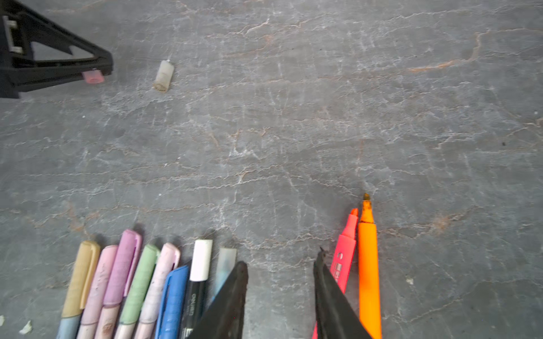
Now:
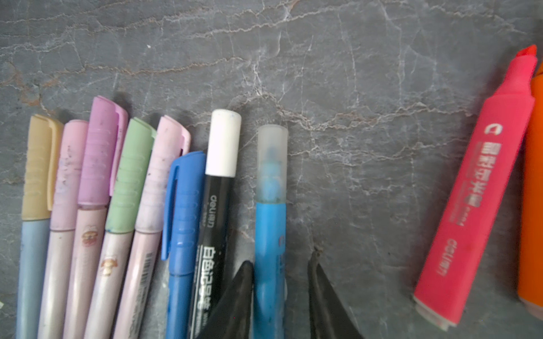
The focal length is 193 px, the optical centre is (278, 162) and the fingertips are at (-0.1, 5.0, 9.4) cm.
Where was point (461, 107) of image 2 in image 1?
[329, 236]
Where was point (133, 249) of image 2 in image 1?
[136, 335]
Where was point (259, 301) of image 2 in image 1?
out of view
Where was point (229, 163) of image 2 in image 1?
[204, 272]
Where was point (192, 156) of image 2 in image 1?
[180, 270]
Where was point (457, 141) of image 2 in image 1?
[328, 256]
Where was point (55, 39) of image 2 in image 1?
[100, 187]
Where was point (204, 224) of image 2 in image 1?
[187, 313]
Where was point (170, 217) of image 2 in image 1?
[162, 311]
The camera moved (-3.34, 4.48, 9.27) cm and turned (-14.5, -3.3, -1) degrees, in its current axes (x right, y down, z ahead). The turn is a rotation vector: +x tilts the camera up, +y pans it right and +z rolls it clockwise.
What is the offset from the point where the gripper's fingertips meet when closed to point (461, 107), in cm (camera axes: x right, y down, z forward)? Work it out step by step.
Match in image 1: (329, 236)
Lens distortion: small
Without the rotation = (329, 236) rotated by (14.5, 3.3, 1) degrees = (337, 186)
Shift in x = 337 - 461 = -124 px
Pixels from centre = 337 - 278 = 59 px
Depth = (focal length × move right - pixels from centre × move ahead) / shift = (193 × (-3.34) - 59 × 9.27) / (-124) = (-644.62 - 546.93) / (-124) = -1191.55 / (-124) = 9.6 cm
Right of the camera ≈ 9.2 cm
Down from the camera ≈ -2.6 cm
Offset = (right, down, depth) - fingertips = (9.2, -2.6, 9.6) - (-0.1, 5.0, 9.4) = (9.3, -7.6, 0.2) cm
Between the fingers? no
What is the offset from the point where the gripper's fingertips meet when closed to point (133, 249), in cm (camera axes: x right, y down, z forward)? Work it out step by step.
Match in image 1: (136, 335)
Lens distortion: small, but non-square pixels can throw off triangulation
Depth ≈ 9.9 cm
Right of the camera ≈ -7.5 cm
Down from the camera ≈ 4.2 cm
Offset = (right, down, depth) - fingertips = (-7.5, 4.2, 9.9) - (-0.1, 5.0, 9.4) = (-7.4, -0.8, 0.5) cm
Between the fingers? no
